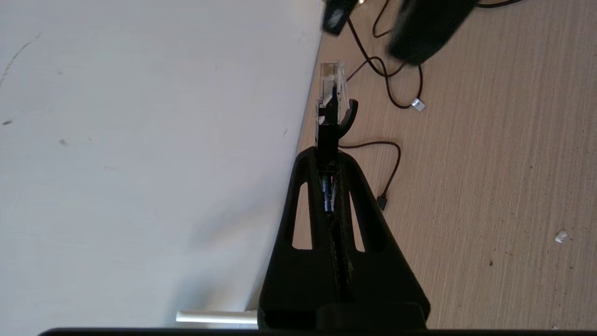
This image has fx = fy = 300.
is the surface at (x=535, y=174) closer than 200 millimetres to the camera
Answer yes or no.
no
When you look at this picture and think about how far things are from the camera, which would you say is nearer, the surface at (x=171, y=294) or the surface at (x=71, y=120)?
the surface at (x=71, y=120)
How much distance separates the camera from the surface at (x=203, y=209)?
approximately 445 millimetres
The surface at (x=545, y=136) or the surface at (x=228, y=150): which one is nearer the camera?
the surface at (x=545, y=136)
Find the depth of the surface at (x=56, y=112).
approximately 328 millimetres
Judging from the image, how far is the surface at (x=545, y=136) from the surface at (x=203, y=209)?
approximately 426 millimetres
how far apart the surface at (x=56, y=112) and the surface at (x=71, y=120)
approximately 15 millimetres
